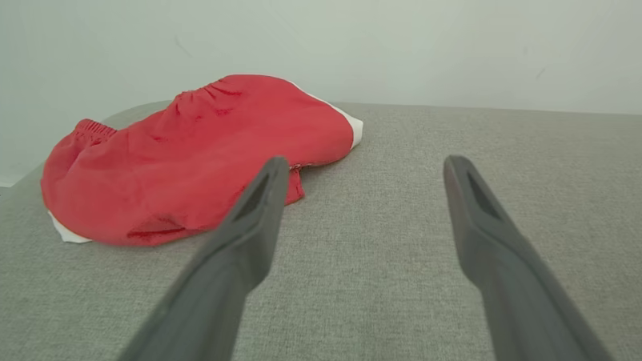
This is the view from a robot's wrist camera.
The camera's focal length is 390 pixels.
Looking through the camera, the red garment at column 201, row 158 is about 31.1 centimetres away.
The spot at column 466, row 298 lies at roughly 22.5 centimetres from the camera.
The spot at column 459, row 334 and the red garment at column 201, row 158 are 22.2 centimetres apart.
The scene depth at the spot at column 374, row 332 is 21.5 centimetres.
The spot at column 459, row 334 lies at roughly 20.9 centimetres from the camera.
The camera is separated from the spot at column 612, row 218 by 26.6 centimetres.
In the comparison between the spot at column 289, row 43 and the spot at column 456, row 333, the closer to the camera is the spot at column 456, row 333.
